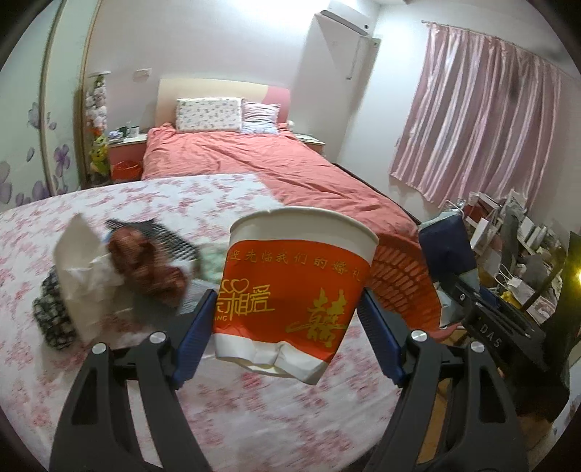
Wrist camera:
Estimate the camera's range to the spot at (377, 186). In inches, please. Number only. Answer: 105.5
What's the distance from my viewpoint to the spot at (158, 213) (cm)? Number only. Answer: 33.5
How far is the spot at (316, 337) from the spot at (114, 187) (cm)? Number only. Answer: 51.2
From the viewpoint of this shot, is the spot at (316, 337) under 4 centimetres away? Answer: No
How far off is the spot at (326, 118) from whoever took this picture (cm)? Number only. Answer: 264.4
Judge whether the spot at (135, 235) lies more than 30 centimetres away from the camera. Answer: No
